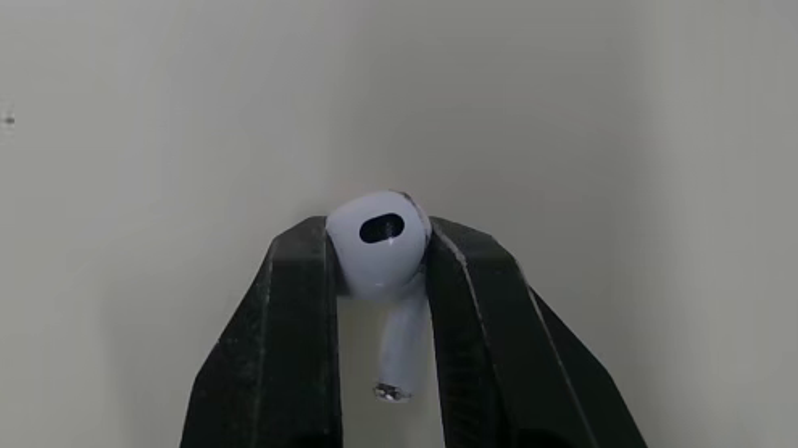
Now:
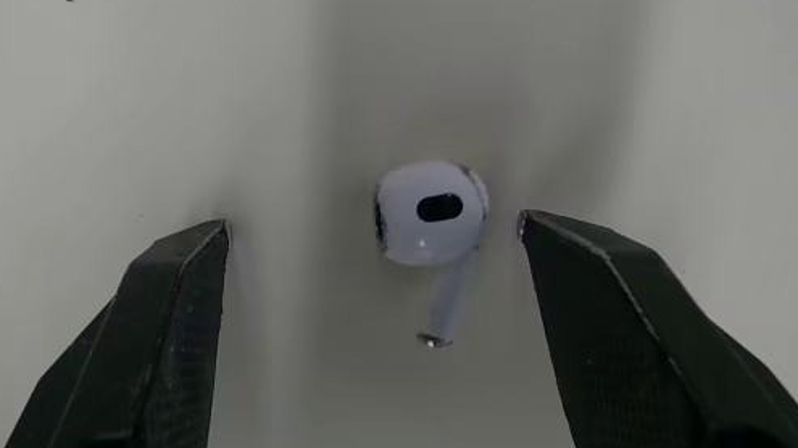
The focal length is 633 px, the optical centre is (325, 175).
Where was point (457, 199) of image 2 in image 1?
moved
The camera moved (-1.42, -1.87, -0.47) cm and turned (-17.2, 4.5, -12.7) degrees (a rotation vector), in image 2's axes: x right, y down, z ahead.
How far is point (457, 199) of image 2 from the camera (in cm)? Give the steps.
Match in image 1: it moved, so can't triangulate
Estimated depth ≈ 9.7 cm
